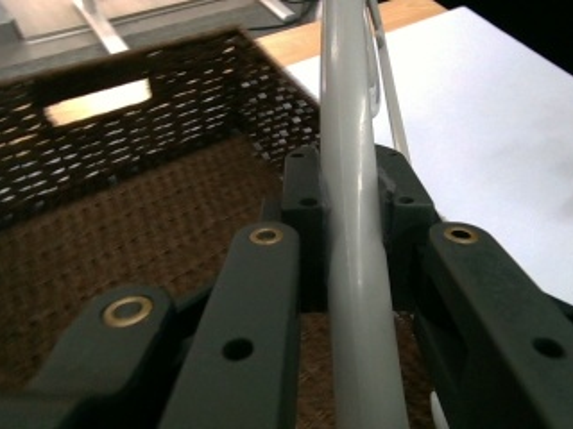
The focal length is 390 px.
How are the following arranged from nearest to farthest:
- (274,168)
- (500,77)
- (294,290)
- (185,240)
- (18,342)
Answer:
(294,290) < (18,342) < (185,240) < (274,168) < (500,77)

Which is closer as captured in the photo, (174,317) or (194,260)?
(174,317)

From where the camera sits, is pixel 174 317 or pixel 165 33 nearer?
pixel 174 317

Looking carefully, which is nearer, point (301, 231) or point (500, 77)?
point (301, 231)

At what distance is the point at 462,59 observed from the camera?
23.25 inches

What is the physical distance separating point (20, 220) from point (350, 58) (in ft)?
1.105

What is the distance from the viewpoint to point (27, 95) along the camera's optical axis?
29.8 cm

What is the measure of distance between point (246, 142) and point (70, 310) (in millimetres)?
229

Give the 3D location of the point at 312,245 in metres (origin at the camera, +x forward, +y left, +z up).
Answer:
(0.091, -0.006, -0.007)

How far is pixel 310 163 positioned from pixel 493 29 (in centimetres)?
73.6

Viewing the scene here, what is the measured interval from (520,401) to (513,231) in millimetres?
408

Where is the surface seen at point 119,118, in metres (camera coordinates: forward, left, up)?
(0.354, 0.147, 0.085)

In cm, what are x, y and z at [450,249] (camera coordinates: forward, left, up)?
(7.5, -3.3, -0.7)

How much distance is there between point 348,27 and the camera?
12.8 centimetres

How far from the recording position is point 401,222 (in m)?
0.088

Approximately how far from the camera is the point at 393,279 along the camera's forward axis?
93 millimetres

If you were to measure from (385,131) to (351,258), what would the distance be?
40.7 centimetres

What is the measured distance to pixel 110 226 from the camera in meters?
0.350

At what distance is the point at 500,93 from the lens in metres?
0.545

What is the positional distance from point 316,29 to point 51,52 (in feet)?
4.372

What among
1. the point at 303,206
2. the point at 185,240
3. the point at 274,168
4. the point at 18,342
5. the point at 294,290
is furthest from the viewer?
the point at 274,168

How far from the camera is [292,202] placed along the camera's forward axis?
0.092 meters

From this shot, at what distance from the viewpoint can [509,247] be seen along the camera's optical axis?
0.382m
